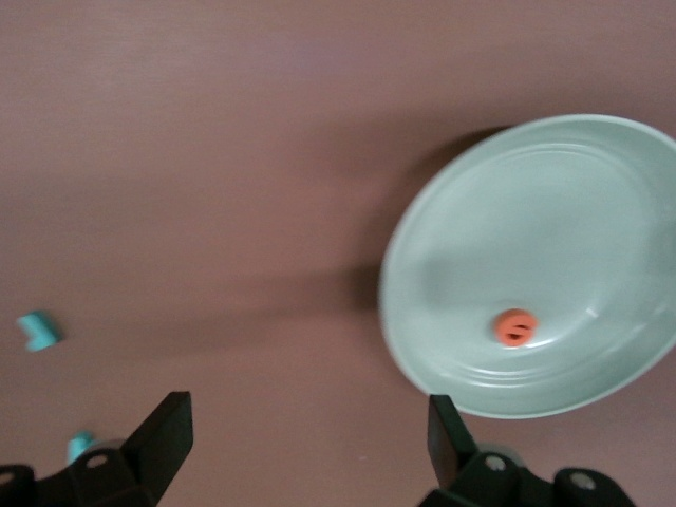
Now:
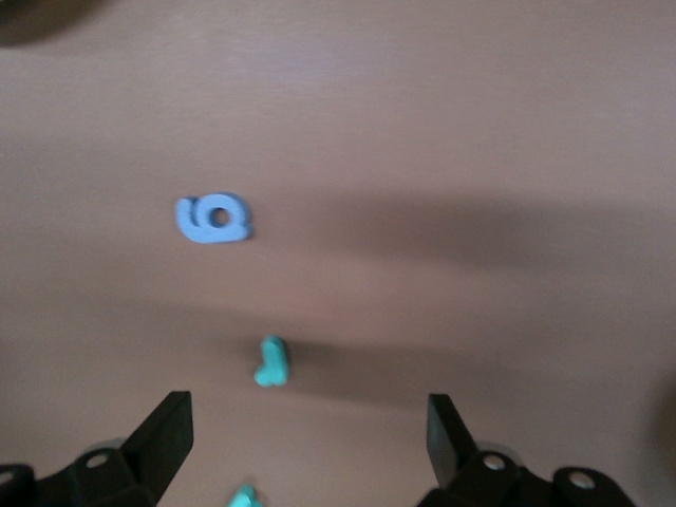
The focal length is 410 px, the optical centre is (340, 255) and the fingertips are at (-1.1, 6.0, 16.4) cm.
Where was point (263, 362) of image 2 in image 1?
[28, 333]
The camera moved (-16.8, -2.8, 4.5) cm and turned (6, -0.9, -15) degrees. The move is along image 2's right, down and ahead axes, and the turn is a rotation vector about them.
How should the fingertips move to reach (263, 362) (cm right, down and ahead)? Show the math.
Match in image 1: (28, 333)
Lens distortion: small
Corrected for the turn = (28, 333) rotated by (-6, 0.9, 15) degrees = (18, 293)
Parallax in x = 18 - 263 = -245 px
Pixels from centre = 18 - 340 = -322 px
Depth = (focal length * move right - pixels from centre * move ahead) / parallax = (410 * (-16.8) - (-322) * 4.5) / (-245) = (-6888 - (-1449)) / (-245) = -5439 / (-245) = 22.2 cm
Right of the camera = (x - centre x) * depth / focal length = (263 - 340) * 22.2 / 410 = -4.2 cm
Down from the camera = (y - centre y) * depth / focal length = (362 - 255) * 22.2 / 410 = 5.8 cm
From the fingertips = (right, down, depth) - fingertips = (-4.2, 5.8, 22.2) - (-1.1, 6.0, 16.4) = (-3.1, -0.2, 5.8) cm
Would closing now pinch that exact spot? no
